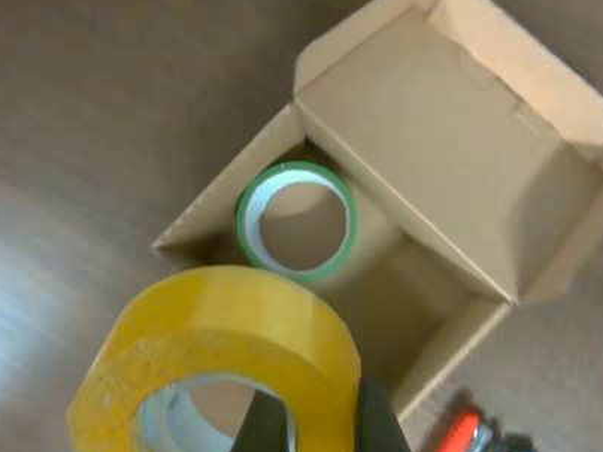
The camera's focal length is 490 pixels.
1. Which is the far one, the spot at (x=554, y=2) or the spot at (x=124, y=409)?
The spot at (x=554, y=2)
2. nearer the camera? the spot at (x=66, y=35) or the spot at (x=470, y=284)
The spot at (x=470, y=284)
3. The spot at (x=567, y=422): more than 700mm from the lens or not? Yes or no?
No
4. Please tell me the depth of the spot at (x=194, y=357) as seen from the camera. I need it in millimeters.
80mm
5. distance from camera to the spot at (x=520, y=145), in millimeters?
336mm
